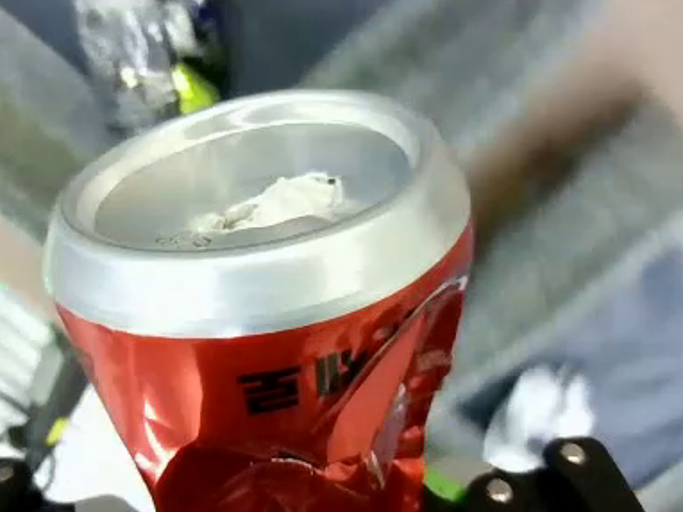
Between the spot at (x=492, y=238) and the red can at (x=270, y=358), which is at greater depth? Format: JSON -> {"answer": "spot at (x=492, y=238)"}
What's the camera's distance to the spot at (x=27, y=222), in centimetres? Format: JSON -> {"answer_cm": 23.1}
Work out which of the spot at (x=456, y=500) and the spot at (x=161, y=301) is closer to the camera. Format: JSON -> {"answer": "spot at (x=161, y=301)"}
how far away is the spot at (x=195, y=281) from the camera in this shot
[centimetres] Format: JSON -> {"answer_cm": 7.4}
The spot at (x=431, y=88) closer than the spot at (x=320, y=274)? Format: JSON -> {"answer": false}
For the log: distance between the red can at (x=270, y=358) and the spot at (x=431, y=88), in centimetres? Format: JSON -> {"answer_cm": 20.2}
